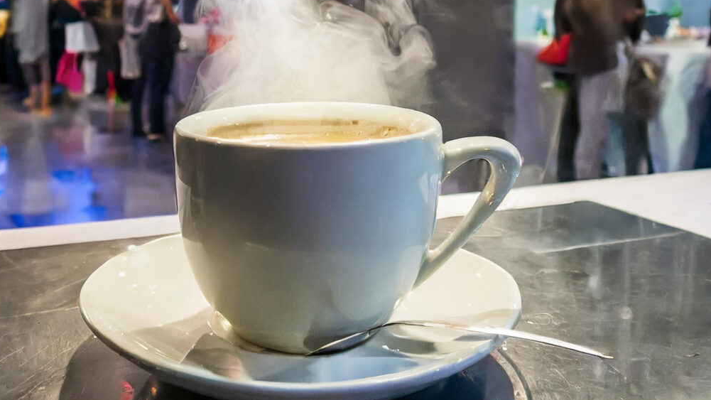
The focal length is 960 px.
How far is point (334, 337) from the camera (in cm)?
32.7
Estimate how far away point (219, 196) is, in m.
0.320
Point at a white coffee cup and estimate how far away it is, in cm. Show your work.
Location: (321, 217)
Endpoints: (185, 244), (515, 178)
Span in the image = √((515 - 185)² + (244 - 178)²) = 337 px
Real span ≈ 11.2 cm
Depth = focal length · real span / span in the image = 960 · 11.2 / 337 = 31.9 cm
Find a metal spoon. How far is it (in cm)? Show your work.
Location: (464, 330)
Endpoints: (307, 354), (612, 357)
Span in the image = √((612 - 307)² + (357 - 354)²) = 305 px
Real span ≈ 9.9 cm
Depth = focal length · real span / span in the image = 960 · 9.9 / 305 = 31.2 cm
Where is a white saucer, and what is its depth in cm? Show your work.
Location: (275, 380)
Endpoints: (90, 326), (497, 340)
Span in the image = √((497 - 90)² + (340 - 326)²) = 407 px
Real span ≈ 13.7 cm
Depth = focal length · real span / span in the image = 960 · 13.7 / 407 = 32.3 cm
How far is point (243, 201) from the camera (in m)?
0.315
